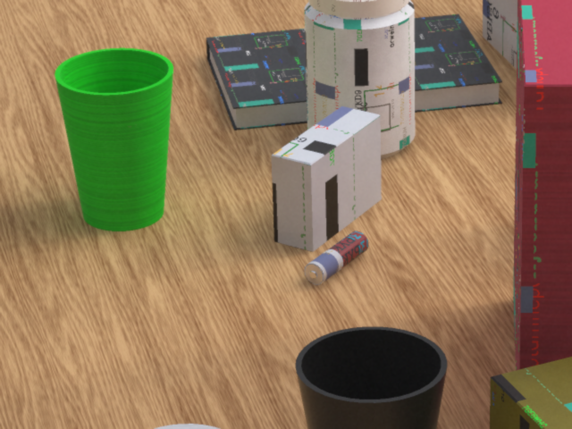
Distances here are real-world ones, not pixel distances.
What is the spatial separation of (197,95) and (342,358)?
0.500m

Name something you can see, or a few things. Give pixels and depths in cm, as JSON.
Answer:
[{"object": "battery", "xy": [336, 257], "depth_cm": 146.5}]

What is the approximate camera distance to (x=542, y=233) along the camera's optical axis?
1.236 metres

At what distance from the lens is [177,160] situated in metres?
1.623

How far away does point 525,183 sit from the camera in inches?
48.18

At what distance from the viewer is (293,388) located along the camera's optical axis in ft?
4.441

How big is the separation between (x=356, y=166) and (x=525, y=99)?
0.327 m

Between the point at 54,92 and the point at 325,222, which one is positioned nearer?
the point at 325,222

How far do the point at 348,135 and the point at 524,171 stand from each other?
0.298 meters

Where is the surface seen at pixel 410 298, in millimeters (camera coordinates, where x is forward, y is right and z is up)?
(1442, 74, -50)

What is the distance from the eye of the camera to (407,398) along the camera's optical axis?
46.83 inches

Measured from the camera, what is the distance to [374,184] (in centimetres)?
154.8

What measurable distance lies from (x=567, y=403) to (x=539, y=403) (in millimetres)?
14

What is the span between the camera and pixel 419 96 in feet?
5.503

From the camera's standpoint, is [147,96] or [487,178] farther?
[487,178]

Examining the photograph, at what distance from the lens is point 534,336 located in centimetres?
126.3

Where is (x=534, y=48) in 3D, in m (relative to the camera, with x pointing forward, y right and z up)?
(1.241, 0.126, 0.084)

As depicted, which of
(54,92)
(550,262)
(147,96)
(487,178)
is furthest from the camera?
(54,92)
